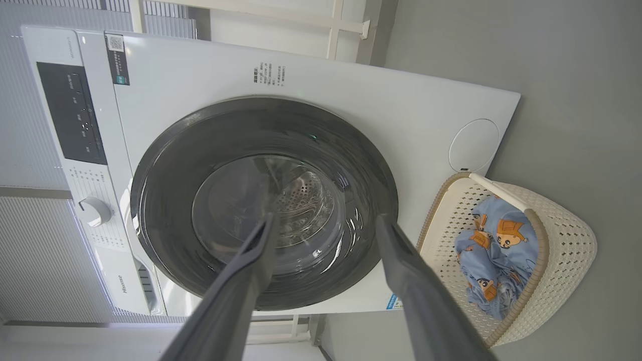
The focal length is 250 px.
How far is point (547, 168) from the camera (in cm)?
42.0
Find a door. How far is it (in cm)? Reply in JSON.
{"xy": [166, 176], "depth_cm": 37.8}
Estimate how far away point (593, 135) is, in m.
0.354
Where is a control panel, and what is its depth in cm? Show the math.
Location: (72, 116)
Opposite edges: (60, 64), (83, 161)
Size in pixels = sqrt((83 - 60)^2 + (161 - 64)^2) = 100 px
Physical size ≈ 15.5 cm
Depth = focal length * physical size / size in pixels = 250 * 15.5 / 100 = 38.8 cm
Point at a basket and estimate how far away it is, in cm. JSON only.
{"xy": [566, 241], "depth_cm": 31.3}
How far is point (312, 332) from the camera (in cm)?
193.1
